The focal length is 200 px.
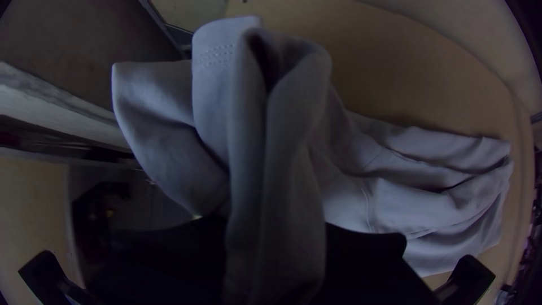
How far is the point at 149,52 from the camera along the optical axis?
0.329m

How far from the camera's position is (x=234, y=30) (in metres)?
0.066

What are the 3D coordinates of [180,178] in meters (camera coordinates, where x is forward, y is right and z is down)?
(0.078, -0.033, 0.010)

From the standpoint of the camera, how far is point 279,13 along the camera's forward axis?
0.215 m

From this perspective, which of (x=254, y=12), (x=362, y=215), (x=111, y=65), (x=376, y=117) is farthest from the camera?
(x=111, y=65)

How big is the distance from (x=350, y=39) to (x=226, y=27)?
0.206 metres

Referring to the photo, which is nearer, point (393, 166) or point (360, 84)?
point (393, 166)

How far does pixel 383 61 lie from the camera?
188mm

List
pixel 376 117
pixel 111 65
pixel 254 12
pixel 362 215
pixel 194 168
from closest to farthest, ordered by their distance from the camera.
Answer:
1. pixel 194 168
2. pixel 362 215
3. pixel 376 117
4. pixel 254 12
5. pixel 111 65

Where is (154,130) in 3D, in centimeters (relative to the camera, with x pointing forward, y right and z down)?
(7.9, -4.7, -1.1)

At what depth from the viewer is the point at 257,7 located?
220 mm

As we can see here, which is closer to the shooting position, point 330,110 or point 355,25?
point 330,110

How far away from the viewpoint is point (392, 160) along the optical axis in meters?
0.147

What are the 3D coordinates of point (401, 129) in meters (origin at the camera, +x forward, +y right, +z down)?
(0.154, 0.140, -0.025)

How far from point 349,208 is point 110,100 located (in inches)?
15.39

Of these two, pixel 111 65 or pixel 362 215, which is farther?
pixel 111 65

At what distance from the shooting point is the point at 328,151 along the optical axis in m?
0.145

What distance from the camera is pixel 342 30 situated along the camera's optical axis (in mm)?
199

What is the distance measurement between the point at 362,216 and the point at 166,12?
441mm

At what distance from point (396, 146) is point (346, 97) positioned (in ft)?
0.249

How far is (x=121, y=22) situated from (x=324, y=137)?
384mm

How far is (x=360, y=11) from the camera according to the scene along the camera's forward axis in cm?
19.9

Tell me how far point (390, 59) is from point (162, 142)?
0.266m
